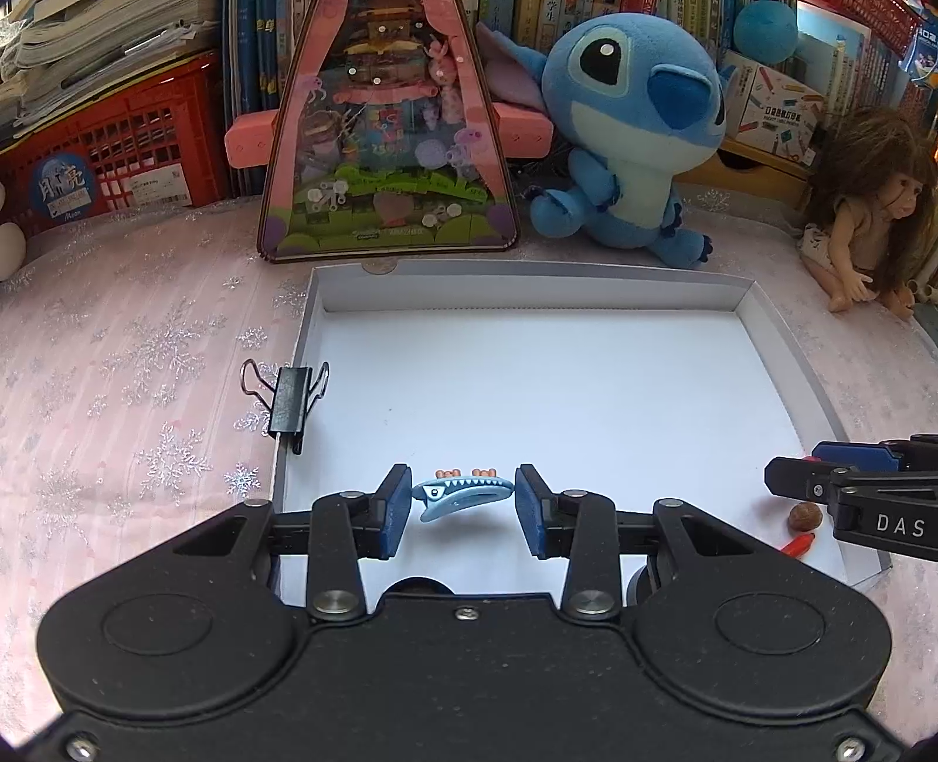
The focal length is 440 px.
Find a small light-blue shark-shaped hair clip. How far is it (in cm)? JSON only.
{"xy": [461, 497], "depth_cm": 14.7}
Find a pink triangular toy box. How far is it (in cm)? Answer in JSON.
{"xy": [386, 146], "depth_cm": 24.6}
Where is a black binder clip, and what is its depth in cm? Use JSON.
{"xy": [288, 402], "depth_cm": 16.9}
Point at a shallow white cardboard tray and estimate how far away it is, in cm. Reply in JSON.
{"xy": [768, 327], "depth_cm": 25.3}
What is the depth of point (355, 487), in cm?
18.3
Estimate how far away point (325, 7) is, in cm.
15.9
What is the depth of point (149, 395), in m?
0.198
